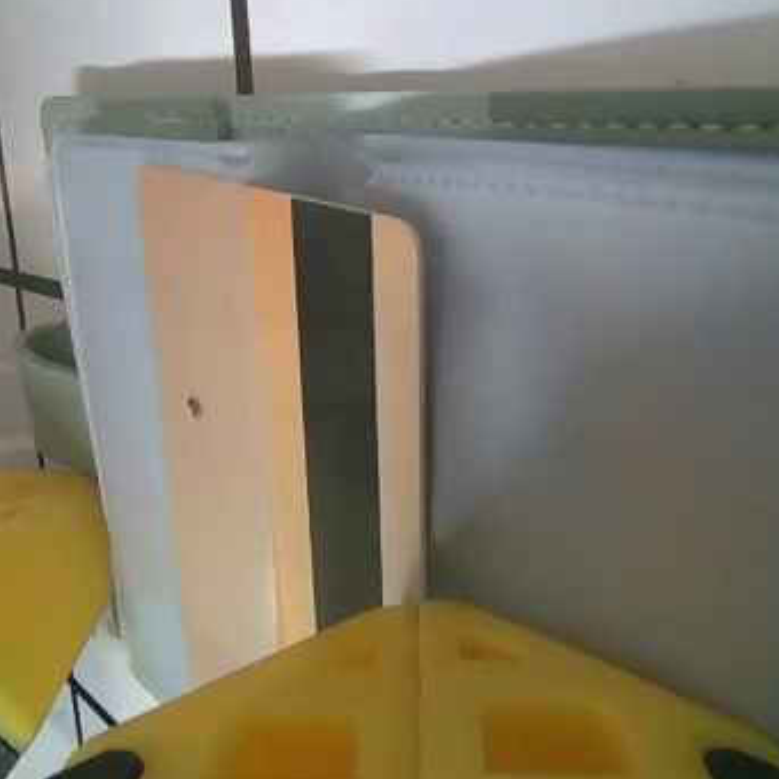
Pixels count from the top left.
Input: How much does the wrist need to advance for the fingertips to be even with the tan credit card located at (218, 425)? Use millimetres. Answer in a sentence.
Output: The gripper's remaining advance to be level with the tan credit card located at (218, 425) is 27 mm.
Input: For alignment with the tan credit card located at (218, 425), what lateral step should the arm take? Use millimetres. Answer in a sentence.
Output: The lateral shift required before the jaws line up with the tan credit card located at (218, 425) is 25 mm to the left.
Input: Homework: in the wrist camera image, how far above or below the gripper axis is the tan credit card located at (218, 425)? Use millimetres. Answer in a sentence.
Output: The vertical component of the tan credit card located at (218, 425)'s offset from the gripper axis, in the wrist image, is 10 mm up.
